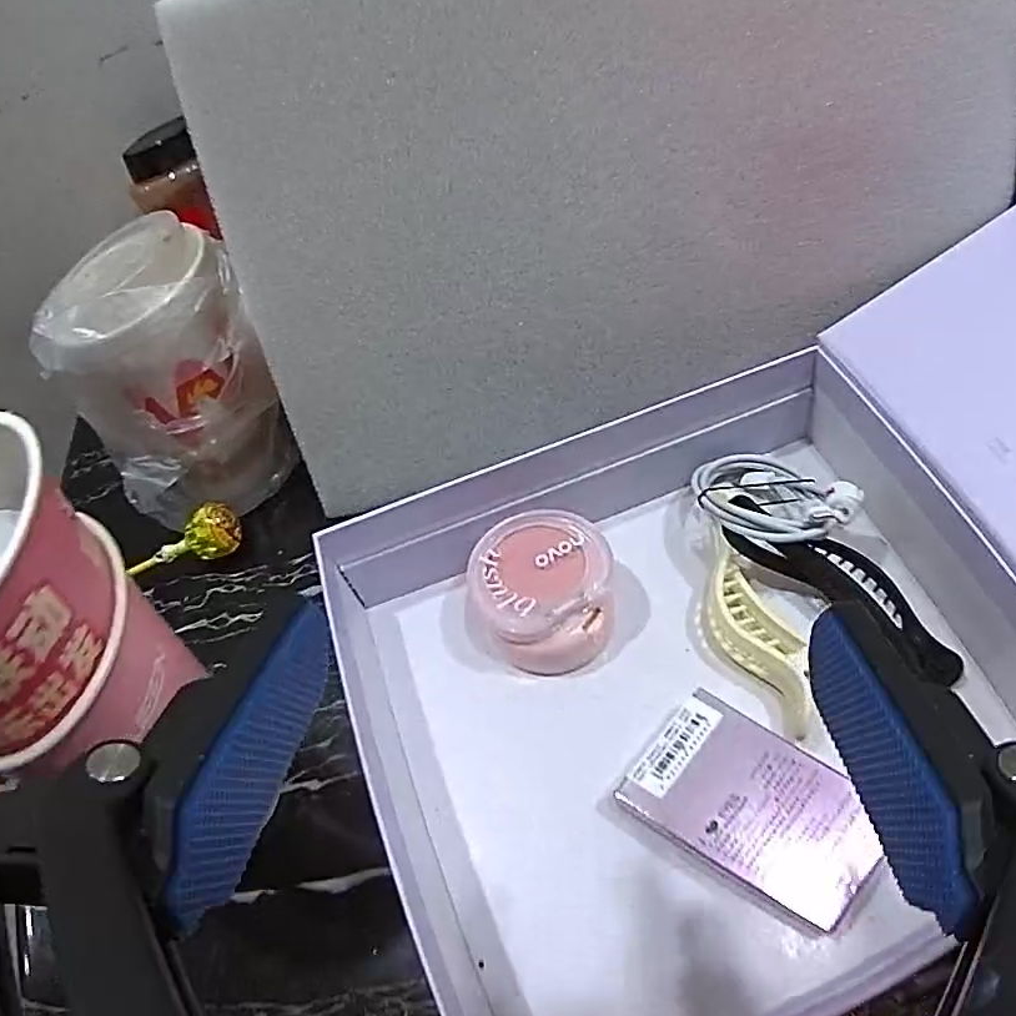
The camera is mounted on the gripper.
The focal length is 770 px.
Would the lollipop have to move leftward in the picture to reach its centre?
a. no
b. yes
a. no
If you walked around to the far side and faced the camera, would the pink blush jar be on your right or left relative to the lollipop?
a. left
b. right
a. left
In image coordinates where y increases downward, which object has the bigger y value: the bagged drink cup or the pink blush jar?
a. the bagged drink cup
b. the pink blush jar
b. the pink blush jar
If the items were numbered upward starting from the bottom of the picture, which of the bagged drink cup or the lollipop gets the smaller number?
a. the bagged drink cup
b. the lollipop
b. the lollipop
